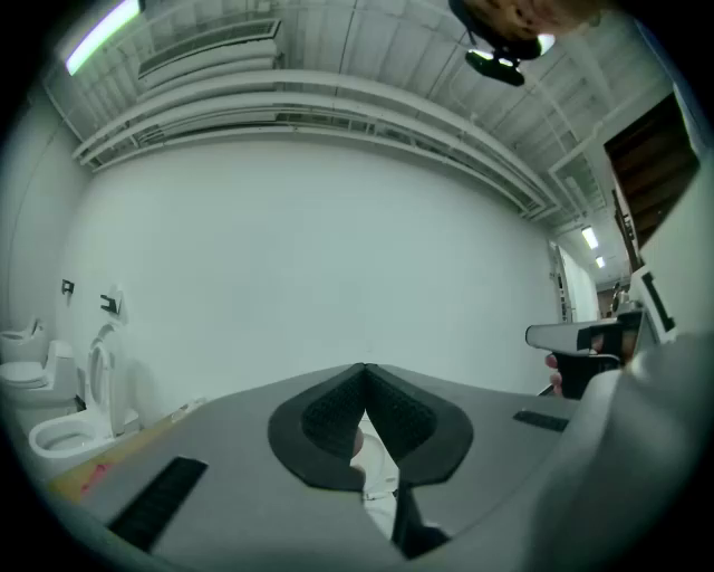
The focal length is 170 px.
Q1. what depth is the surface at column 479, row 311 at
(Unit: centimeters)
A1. The depth is 105 cm.

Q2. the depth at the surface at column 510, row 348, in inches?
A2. 42 in.

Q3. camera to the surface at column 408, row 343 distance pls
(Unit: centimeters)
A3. Close to 88 cm.

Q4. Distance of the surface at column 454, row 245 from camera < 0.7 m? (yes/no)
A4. no

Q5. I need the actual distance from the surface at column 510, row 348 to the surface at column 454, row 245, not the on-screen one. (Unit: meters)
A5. They're about 0.97 m apart.

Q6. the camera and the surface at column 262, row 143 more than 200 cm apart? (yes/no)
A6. no

